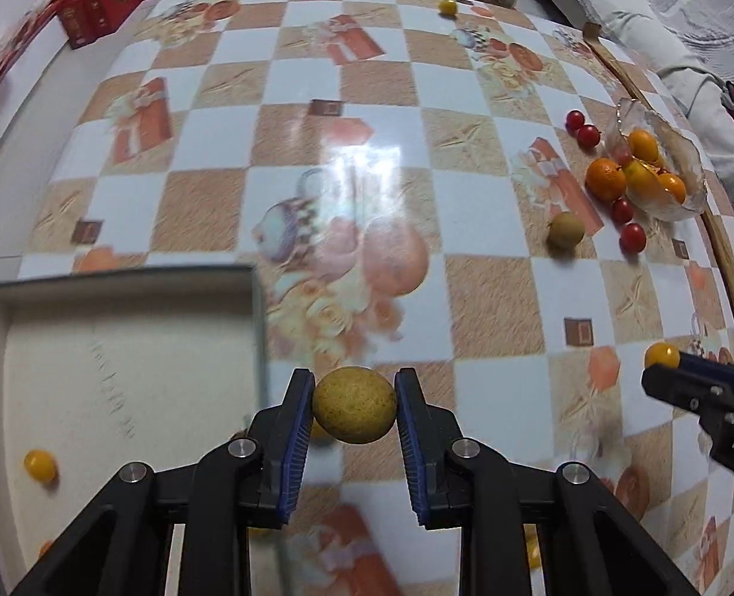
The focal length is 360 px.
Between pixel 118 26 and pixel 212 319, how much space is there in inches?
78.59

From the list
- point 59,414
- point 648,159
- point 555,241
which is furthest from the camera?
point 648,159

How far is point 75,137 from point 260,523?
34.5 cm

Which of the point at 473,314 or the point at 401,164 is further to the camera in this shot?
the point at 401,164

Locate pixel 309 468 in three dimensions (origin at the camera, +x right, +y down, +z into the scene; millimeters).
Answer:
(-30, 91, 178)

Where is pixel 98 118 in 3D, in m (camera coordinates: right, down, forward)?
(-0.242, -0.161, 0.233)

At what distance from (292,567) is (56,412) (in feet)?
0.558

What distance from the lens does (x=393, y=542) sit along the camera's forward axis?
16.8 centimetres

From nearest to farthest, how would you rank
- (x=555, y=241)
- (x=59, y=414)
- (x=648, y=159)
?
(x=59, y=414)
(x=555, y=241)
(x=648, y=159)

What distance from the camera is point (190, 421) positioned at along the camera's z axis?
0.173 m

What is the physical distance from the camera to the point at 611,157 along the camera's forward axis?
249 mm

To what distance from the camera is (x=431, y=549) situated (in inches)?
6.59

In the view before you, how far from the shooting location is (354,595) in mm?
155

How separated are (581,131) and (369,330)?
26.6 cm

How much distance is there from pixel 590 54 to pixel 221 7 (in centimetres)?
48.2

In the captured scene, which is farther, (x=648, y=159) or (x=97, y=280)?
(x=648, y=159)

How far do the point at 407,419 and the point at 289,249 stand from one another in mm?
150

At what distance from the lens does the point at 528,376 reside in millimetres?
204

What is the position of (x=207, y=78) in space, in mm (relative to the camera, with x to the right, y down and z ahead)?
(-142, -196, 261)

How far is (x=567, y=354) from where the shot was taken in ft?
0.688

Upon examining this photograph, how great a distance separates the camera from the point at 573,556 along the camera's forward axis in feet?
0.146

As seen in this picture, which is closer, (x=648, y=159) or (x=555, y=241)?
(x=555, y=241)

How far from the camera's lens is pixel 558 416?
0.646 feet
